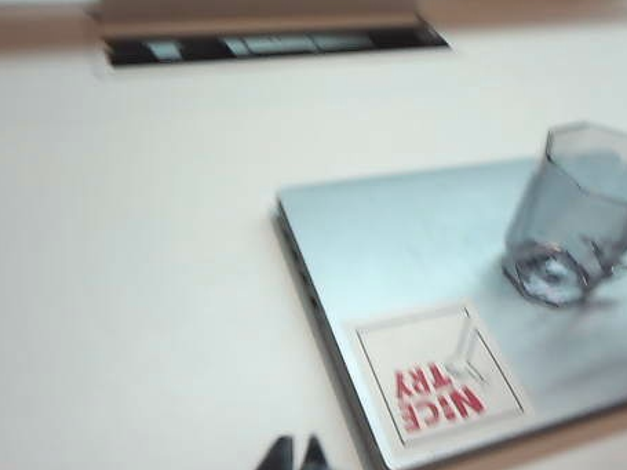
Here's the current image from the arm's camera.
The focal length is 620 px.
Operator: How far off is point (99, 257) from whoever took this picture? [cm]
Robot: Roughly 42.9 centimetres.
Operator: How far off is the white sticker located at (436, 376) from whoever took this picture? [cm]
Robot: Roughly 36.6 centimetres.
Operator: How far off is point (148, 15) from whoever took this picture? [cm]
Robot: Roughly 66.3 centimetres.
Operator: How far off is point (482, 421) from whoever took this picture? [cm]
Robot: Roughly 35.0 centimetres.
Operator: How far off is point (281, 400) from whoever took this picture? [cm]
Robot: Roughly 36.7 centimetres.
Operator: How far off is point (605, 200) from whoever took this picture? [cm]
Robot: Roughly 34.3 centimetres.
